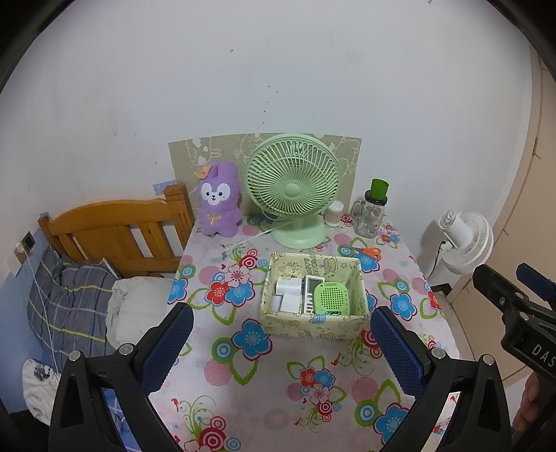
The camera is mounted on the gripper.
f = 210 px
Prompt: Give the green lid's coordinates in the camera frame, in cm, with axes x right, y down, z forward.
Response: [28.0, -15.8, 54.7]

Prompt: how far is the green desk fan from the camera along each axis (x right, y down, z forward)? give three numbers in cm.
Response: [2.4, -14.2, 41.8]

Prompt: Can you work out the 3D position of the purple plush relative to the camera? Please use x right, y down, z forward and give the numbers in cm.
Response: [-17.8, -15.7, 58.7]

